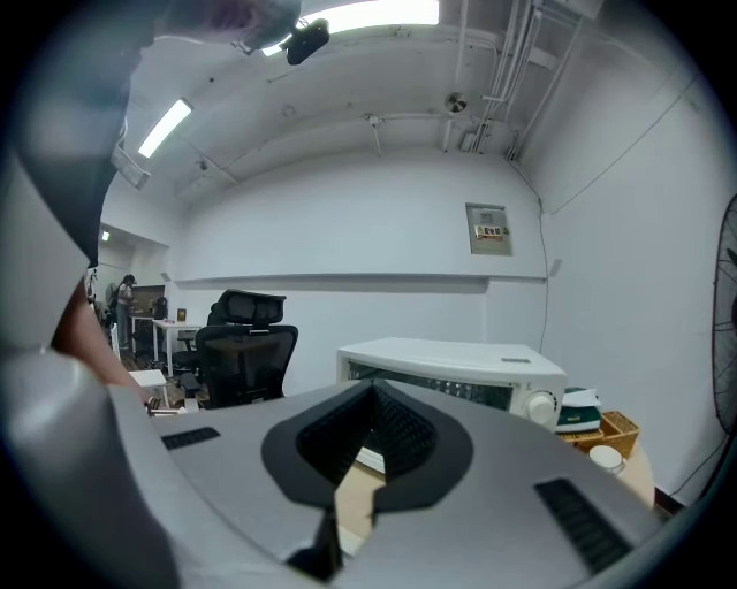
A straight line from the point at (214, 330) to the oven at (454, 374) would be 2.6 feet long.
Of the oven at (454, 374) and the point at (361, 312), the one farther from the camera is the point at (361, 312).
By my estimate, the point at (458, 316) is 5.0 feet from the camera.
The distance between the lens and the point at (325, 269) is 5.6 feet.
